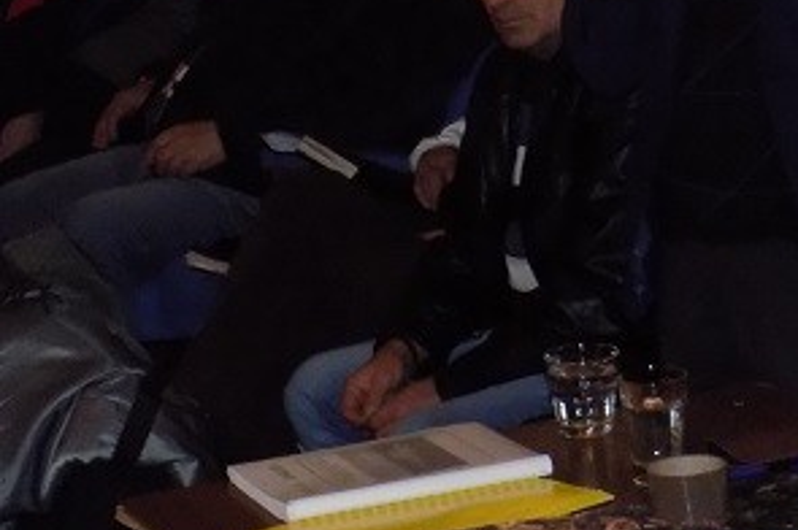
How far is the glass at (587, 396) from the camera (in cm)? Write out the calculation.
Opposite edges: (582, 342), (582, 438)
Real size ~ 10.1 cm
Size in the image = 438 - 342 = 96 px
Focal length ~ 3640 px
Distance = focal length * real size / size in the image = 3640 * 10.1 / 96 = 383.0 cm
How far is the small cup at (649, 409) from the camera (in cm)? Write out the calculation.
Opposite edges: (649, 364), (649, 464)
Real size ~ 10.4 cm
Size in the image = 464 - 364 = 100 px
Distance = focal length * real size / size in the image = 3640 * 10.4 / 100 = 378.6 cm
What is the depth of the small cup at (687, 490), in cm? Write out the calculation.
Opposite edges: (647, 486), (728, 486)
Real size ~ 8.0 cm
Size in the image = 728 - 647 = 81 px
Distance = focal length * real size / size in the image = 3640 * 8.0 / 81 = 359.5 cm
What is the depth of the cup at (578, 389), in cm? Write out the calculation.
Opposite edges: (582, 341), (582, 437)
Real size ~ 10.2 cm
Size in the image = 437 - 341 = 96 px
Distance = focal length * real size / size in the image = 3640 * 10.2 / 96 = 386.8 cm
